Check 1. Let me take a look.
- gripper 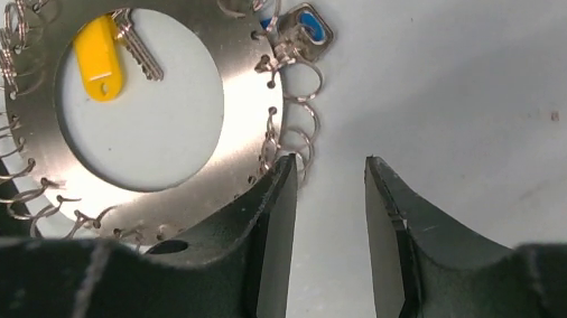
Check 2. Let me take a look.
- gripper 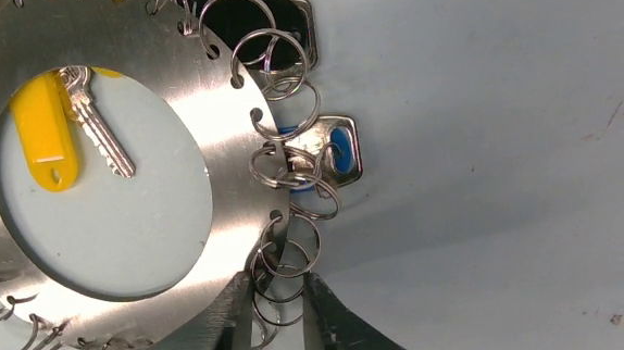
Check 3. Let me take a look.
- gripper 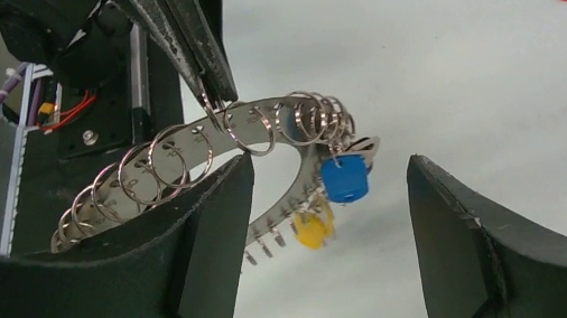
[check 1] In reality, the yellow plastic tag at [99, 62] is 0.8 in wide.
